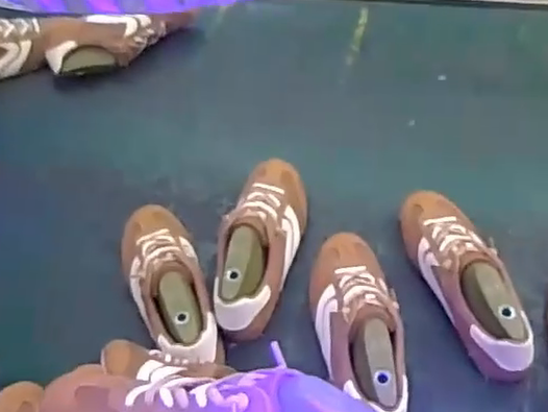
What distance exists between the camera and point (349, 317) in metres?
0.702

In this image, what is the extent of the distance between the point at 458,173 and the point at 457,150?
0.041 meters

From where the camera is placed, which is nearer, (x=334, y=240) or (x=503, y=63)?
(x=334, y=240)

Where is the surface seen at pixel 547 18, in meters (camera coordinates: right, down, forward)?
(0.468, -0.320, 1.124)

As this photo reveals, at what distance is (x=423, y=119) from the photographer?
982 mm

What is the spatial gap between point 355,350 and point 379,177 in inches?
11.75

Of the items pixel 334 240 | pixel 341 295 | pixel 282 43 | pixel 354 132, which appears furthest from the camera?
pixel 282 43

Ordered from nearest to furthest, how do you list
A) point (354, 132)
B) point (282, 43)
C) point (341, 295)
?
point (341, 295), point (354, 132), point (282, 43)

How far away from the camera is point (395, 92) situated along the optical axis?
1038mm

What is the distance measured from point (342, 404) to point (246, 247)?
43.7 cm

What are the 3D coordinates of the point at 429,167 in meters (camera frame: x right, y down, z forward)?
(0.216, -0.053, 0.912)

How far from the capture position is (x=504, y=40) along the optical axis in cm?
111.6

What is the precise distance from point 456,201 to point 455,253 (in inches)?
5.95

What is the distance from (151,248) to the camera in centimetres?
82.5

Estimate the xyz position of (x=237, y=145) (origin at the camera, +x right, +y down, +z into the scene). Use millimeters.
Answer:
(-54, -90, 990)

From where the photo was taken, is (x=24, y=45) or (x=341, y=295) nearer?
(x=341, y=295)

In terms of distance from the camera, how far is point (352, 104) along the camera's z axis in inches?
40.34

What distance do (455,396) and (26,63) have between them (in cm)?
91.1

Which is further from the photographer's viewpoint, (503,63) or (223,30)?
(223,30)

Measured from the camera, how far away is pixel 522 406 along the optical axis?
713 mm

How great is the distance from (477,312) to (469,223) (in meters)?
0.166

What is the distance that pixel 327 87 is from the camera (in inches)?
41.69

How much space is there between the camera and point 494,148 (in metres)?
0.925
